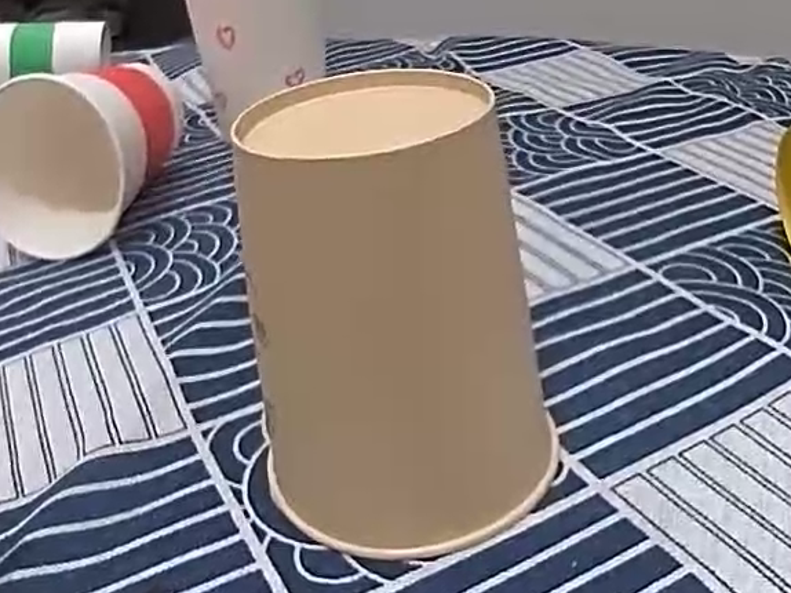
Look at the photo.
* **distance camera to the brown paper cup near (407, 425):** 16.1 centimeters.
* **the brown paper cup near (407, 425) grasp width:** 5.4 centimeters.
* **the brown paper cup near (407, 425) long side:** 10.1 centimeters.
